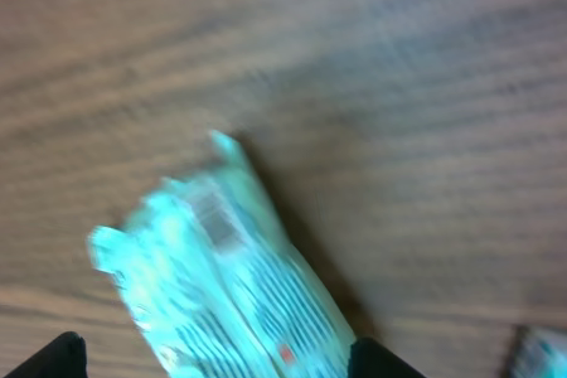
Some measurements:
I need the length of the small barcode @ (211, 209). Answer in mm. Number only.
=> 24
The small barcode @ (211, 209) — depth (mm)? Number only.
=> 147
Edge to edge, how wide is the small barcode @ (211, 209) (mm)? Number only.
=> 11
